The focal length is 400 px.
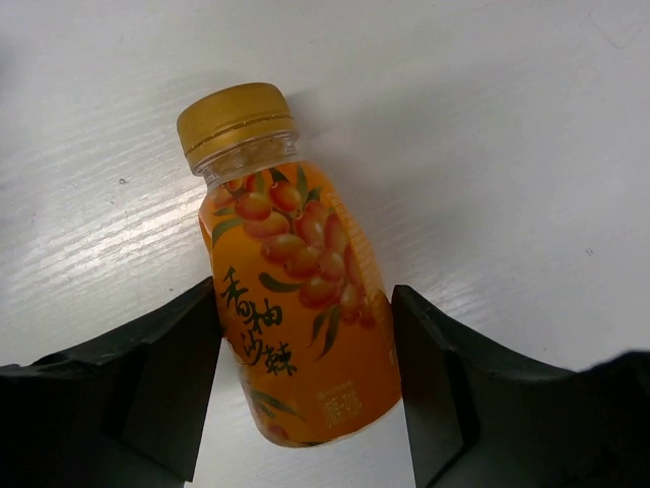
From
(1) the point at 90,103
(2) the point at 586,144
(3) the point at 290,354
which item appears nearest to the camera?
(3) the point at 290,354

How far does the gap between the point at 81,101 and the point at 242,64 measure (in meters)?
0.066

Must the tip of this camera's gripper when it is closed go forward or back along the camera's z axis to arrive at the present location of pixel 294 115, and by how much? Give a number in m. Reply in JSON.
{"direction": "forward", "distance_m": 0.019}

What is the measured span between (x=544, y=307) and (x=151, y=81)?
205 mm

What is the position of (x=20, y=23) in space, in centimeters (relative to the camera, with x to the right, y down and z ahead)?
(-11.7, -8.6, 15.2)

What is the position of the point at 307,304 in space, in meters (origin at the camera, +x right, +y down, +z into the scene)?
(-0.005, 0.017, 0.120)

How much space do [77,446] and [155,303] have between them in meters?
0.114

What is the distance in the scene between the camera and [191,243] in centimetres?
17.1

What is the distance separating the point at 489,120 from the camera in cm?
17.8

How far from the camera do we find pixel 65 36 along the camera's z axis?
15.5 cm

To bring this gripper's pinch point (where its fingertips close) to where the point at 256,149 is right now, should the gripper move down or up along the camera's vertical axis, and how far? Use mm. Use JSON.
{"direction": "up", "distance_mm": 49}

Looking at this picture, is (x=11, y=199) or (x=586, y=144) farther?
(x=586, y=144)

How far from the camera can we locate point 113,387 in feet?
0.231

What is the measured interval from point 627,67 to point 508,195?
0.265 feet

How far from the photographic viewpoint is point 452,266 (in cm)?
18.5

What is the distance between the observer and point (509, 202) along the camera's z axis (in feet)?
0.605

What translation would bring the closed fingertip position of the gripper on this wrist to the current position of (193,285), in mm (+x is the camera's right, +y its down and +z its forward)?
(-51, 0, 24)

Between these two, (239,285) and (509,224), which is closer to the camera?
(239,285)

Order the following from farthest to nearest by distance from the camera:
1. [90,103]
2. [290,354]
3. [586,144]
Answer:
[586,144]
[90,103]
[290,354]

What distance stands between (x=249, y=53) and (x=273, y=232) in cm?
8.8

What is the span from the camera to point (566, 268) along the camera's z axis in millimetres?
192

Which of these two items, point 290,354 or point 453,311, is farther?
point 453,311

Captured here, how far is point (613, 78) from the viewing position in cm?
18.3

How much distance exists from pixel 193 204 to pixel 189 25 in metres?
0.072

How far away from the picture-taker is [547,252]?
0.624ft

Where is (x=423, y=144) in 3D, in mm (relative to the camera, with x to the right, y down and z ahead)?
(43, -46, 176)

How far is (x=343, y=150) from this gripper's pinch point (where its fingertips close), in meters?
0.065
